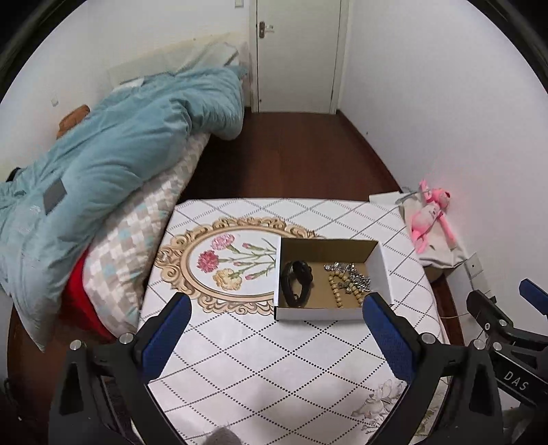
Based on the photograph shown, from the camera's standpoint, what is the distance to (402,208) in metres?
0.50

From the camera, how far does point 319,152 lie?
145.7 cm

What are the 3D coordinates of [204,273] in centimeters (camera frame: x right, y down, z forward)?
(-13.0, 7.6, 36.7)

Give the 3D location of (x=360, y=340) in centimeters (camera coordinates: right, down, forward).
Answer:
(14.0, 17.8, 29.3)

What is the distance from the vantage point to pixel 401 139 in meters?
1.01

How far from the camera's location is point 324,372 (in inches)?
10.33

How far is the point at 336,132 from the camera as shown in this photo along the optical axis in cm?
171.2

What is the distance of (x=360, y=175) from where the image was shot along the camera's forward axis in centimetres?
130.0

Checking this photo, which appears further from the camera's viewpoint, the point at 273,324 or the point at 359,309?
the point at 273,324

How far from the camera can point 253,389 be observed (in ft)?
0.81

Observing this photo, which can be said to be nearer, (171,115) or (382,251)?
(382,251)

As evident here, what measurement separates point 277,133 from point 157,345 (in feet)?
5.91

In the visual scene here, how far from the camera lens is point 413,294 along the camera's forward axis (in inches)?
13.24

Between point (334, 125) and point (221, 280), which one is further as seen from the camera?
point (334, 125)

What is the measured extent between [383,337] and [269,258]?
0.32 m

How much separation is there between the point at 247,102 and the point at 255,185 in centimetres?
130.3

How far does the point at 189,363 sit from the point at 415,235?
0.89 meters
